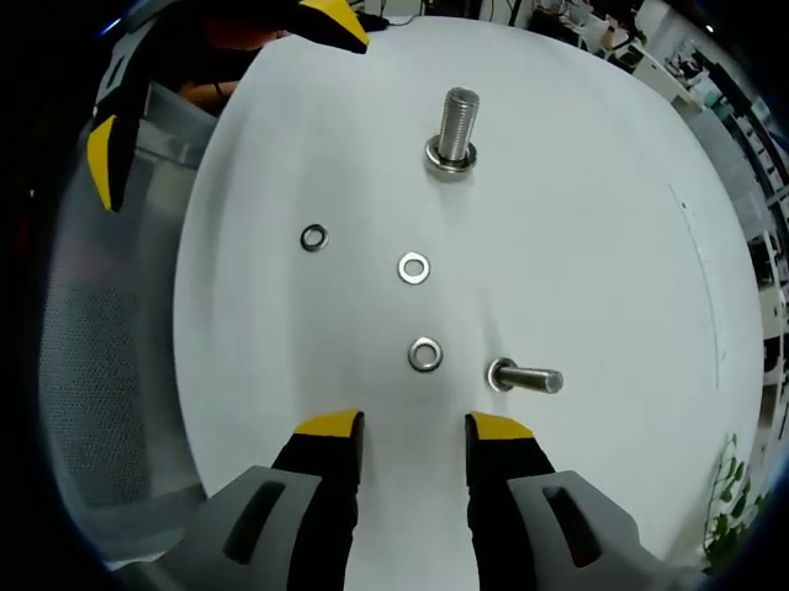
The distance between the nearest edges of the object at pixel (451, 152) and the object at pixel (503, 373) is 11.7 cm.
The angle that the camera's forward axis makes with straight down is 14°.
